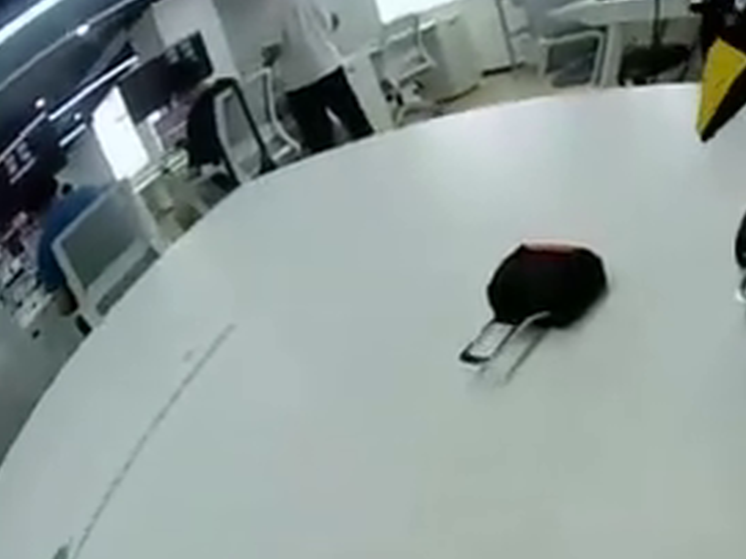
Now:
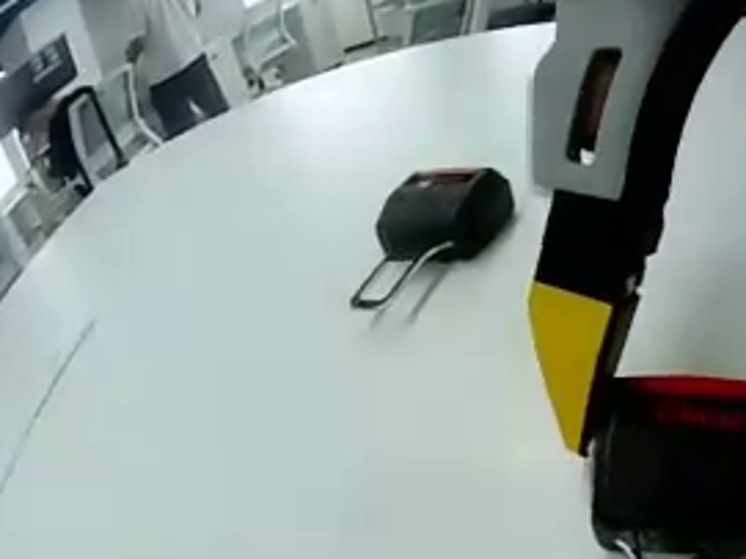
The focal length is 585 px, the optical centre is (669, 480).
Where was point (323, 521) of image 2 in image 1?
[421, 529]
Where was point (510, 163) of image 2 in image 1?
[610, 233]
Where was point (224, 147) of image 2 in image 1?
[356, 173]
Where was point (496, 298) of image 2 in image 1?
[582, 361]
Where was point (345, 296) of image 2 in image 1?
[456, 349]
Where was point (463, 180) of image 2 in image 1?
[563, 258]
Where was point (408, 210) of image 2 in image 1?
[513, 281]
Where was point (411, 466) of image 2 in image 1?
[496, 495]
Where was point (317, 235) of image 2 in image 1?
[440, 284]
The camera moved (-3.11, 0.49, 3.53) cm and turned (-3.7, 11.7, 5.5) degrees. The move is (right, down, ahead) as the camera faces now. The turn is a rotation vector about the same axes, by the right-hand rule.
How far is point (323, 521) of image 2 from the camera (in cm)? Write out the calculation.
Same point in image 1: (421, 529)
Lens distortion: too large to triangulate
Estimated depth: about 15.4 cm
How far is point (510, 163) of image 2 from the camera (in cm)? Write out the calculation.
Same point in image 1: (610, 233)
Lens distortion: too large to triangulate
Estimated depth: about 26.0 cm
